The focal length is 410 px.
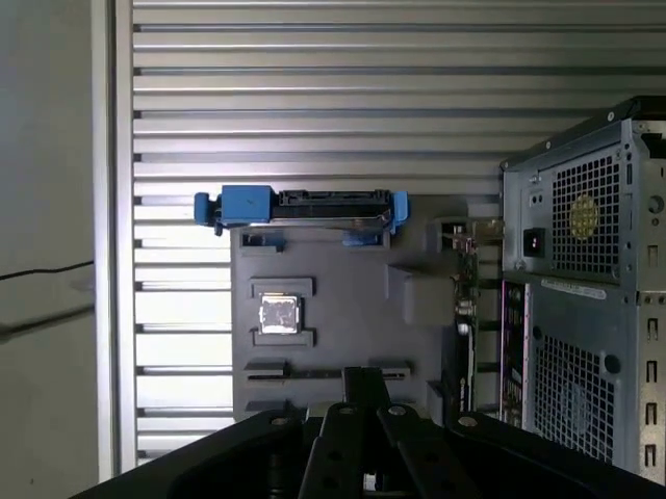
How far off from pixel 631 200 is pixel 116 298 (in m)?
0.406

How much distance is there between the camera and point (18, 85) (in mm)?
1183

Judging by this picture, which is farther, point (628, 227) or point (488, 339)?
point (488, 339)

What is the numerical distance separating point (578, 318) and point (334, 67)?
0.289 meters

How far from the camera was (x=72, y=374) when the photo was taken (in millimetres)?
1178

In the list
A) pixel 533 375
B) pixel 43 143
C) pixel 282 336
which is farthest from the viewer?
pixel 43 143

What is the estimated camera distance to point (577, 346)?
0.261 meters

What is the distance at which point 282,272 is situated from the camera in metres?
0.372

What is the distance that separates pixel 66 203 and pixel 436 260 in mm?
1198

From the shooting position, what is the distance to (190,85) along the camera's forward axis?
37.8cm

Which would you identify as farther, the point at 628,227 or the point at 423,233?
the point at 423,233

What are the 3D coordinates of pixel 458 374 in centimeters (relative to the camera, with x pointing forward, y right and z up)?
(30.4, 9.3, -9.0)

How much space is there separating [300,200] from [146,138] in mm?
231

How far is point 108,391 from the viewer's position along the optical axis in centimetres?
38.0

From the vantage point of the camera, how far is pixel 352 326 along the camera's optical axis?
14.70 inches

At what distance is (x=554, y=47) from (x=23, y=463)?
1598 millimetres

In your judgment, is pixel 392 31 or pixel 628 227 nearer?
pixel 628 227

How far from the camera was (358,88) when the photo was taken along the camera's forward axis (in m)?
0.378

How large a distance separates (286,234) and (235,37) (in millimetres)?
189

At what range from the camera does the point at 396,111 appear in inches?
14.90

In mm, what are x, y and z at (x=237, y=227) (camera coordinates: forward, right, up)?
(244, -57, 16)

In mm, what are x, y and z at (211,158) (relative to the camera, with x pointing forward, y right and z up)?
(379, -112, 88)

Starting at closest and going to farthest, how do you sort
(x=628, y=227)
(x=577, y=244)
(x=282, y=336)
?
1. (x=628, y=227)
2. (x=577, y=244)
3. (x=282, y=336)
